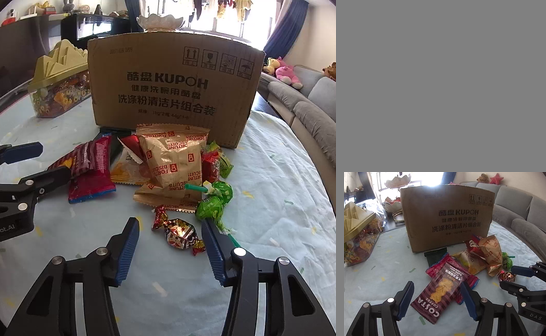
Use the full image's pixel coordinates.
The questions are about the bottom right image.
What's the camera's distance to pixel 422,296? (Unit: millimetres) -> Approx. 117 millimetres.
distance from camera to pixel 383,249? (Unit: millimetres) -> Approx. 228 millimetres.
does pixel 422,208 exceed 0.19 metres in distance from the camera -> No.
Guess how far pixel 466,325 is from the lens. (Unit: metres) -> Approx. 0.096 metres.
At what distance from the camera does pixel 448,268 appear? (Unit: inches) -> Approx. 5.4 inches.
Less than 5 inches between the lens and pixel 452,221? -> No.
